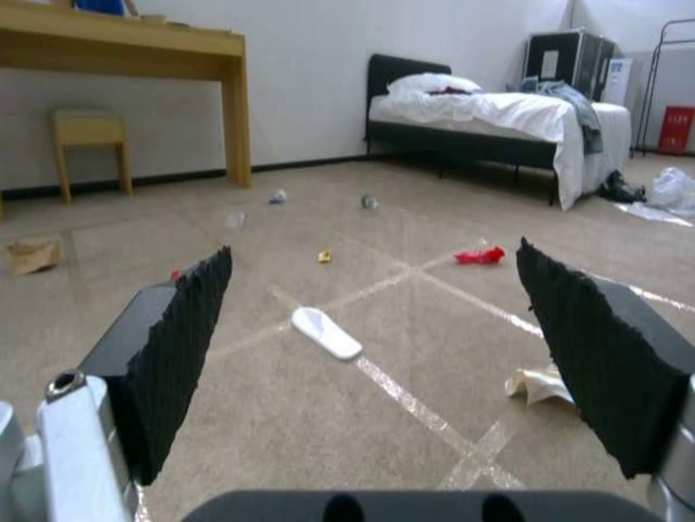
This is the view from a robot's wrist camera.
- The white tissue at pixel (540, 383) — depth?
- 83.8 centimetres
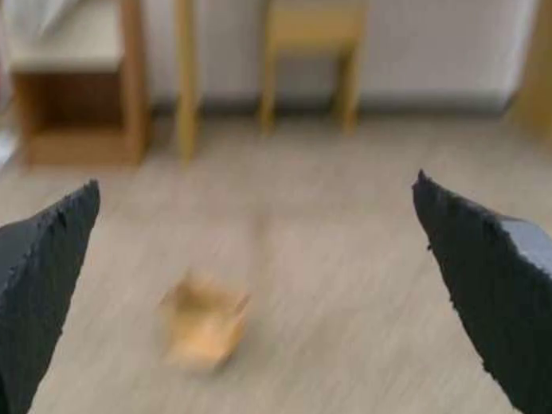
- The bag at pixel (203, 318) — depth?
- 71.9 centimetres
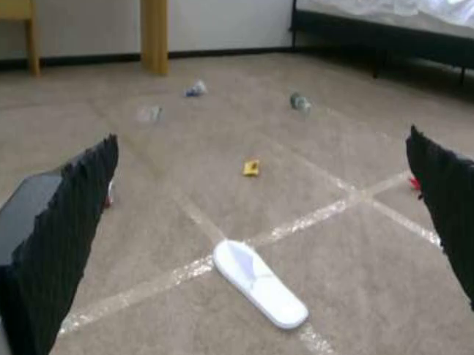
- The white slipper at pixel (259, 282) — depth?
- 81.8 centimetres
